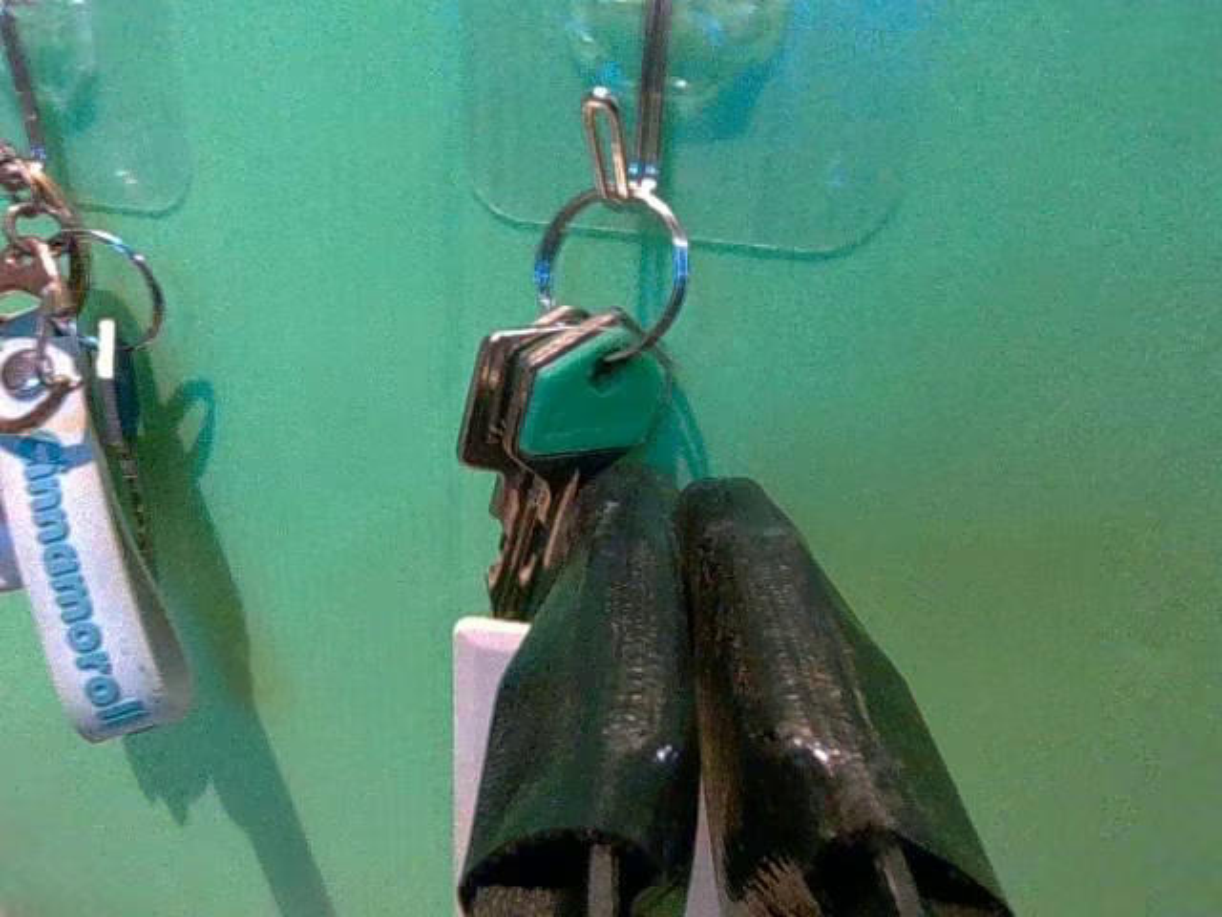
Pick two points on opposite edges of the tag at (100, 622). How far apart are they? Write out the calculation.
Physical size ≈ 5.1 cm
Edges: (29, 431), (140, 728)
Apparent size = √((140 - 29)² + (728 - 431)²) = 317 px
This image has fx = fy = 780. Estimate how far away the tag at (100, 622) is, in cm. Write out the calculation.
Depth = focal length × physical size / apparent size = 780 × 5.1 / 317 = 12.5 cm
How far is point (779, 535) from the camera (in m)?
0.082
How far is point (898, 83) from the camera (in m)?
0.089
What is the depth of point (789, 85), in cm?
9.3
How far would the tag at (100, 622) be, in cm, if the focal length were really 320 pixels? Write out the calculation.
Depth = focal length × physical size / apparent size = 320 × 5.1 / 317 = 5.1 cm
